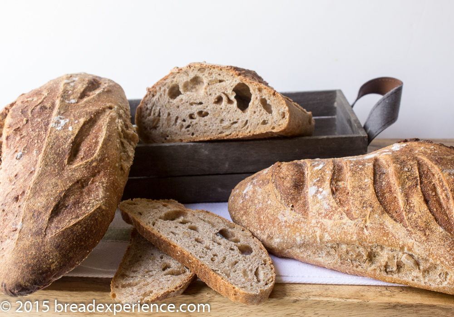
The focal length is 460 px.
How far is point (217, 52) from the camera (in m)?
0.59
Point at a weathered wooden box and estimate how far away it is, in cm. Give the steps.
Pixel: (241, 155)
Opposite edges: (126, 186), (359, 122)
Size in the image = √((359 − 126)² + (186 − 122)²) = 242 px
Real size ≈ 23.0 cm
Depth = focal length × real size ÷ size in the image = 460 × 23.0 ÷ 242 = 43.7 cm
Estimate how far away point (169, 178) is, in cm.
45.1
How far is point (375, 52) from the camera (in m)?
0.58
